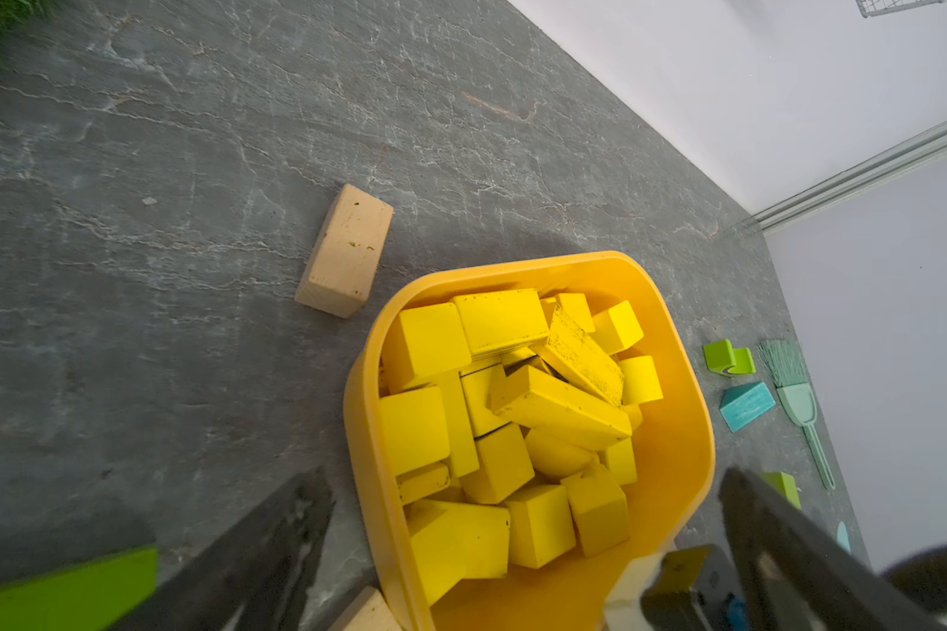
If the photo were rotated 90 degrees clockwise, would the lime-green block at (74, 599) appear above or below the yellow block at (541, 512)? above
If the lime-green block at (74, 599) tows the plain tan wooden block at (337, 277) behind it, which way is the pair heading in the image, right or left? left
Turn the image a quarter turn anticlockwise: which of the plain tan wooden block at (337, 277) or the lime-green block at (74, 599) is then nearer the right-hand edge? the lime-green block
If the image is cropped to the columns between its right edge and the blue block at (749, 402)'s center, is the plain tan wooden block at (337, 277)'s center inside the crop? no
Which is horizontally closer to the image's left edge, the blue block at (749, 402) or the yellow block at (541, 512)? the yellow block
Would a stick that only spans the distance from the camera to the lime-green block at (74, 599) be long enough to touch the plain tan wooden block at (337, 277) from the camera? no
